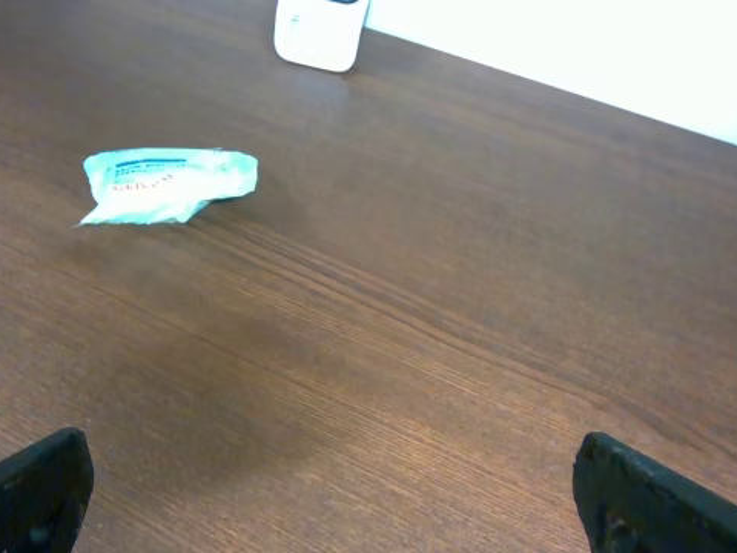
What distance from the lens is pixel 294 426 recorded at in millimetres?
283

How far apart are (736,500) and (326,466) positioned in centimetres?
24.2

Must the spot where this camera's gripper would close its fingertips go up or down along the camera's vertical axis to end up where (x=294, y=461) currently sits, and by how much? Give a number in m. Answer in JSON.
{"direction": "down", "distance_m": 0.067}

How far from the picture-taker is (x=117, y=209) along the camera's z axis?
1.070 ft

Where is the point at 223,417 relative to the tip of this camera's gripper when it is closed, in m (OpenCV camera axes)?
(-0.076, 0.046, 0.184)

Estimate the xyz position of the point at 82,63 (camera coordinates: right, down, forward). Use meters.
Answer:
(-0.291, -0.216, 0.482)

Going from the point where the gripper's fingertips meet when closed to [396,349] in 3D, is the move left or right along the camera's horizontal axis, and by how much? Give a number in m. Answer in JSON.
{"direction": "right", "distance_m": 0.025}

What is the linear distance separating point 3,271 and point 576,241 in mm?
436

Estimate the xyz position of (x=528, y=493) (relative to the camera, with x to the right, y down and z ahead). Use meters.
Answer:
(0.089, 0.122, 0.285)

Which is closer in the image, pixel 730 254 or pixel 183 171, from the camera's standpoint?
pixel 183 171

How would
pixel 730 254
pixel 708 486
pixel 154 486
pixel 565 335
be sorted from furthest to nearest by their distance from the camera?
1. pixel 730 254
2. pixel 565 335
3. pixel 708 486
4. pixel 154 486

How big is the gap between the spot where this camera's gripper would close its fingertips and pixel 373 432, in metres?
0.204

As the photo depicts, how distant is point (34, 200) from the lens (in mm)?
355

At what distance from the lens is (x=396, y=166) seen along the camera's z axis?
1.505ft

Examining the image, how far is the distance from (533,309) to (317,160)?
8.71 inches

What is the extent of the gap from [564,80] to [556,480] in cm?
49.3

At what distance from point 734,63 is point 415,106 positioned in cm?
33.9

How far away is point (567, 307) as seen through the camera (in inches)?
15.08

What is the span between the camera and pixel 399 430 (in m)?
0.294

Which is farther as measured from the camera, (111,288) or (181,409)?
(111,288)

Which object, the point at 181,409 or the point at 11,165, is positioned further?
the point at 11,165

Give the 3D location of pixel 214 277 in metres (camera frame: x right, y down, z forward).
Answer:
(-0.108, 0.001, 0.340)

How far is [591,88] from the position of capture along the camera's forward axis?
60.9 cm

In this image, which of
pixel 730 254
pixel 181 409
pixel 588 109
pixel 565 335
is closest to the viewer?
pixel 181 409

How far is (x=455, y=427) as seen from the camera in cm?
30.2

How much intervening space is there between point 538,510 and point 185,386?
0.691 feet

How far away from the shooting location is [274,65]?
1.770 feet
